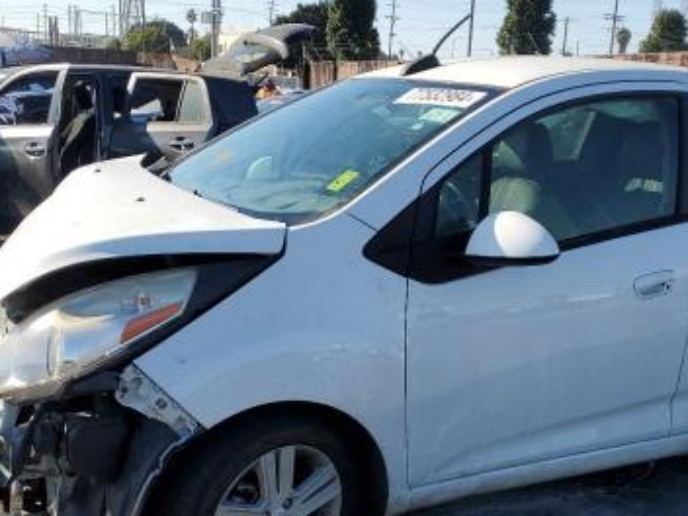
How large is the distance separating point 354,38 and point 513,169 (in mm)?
51607

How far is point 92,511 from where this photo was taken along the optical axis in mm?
2896

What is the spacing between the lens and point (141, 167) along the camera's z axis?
4.30 m

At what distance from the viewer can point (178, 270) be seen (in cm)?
297

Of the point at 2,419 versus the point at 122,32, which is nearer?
the point at 2,419

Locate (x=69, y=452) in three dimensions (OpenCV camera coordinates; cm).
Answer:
(-79, 56, 279)

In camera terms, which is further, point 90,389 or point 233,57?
point 233,57

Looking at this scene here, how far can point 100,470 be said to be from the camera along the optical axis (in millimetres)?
2806

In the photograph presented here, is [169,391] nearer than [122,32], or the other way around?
[169,391]

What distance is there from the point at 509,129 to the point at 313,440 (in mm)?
1269

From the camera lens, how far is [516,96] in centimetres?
341

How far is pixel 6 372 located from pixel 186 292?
614 mm

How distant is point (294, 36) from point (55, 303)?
721cm

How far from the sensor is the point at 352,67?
35766 millimetres

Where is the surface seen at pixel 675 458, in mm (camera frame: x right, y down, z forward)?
(1592, 960, 4482)

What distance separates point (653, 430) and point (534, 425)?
62 centimetres

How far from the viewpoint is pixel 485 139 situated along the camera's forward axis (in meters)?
3.29

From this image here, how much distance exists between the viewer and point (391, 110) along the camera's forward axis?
3693 mm

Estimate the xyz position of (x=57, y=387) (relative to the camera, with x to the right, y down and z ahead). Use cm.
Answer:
(-83, 38, 281)

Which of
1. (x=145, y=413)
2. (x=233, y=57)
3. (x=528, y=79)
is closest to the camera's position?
(x=145, y=413)

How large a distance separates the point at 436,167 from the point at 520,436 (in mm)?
1002

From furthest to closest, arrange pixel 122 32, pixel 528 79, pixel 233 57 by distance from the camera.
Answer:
pixel 122 32, pixel 233 57, pixel 528 79

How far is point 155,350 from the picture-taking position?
2.80m
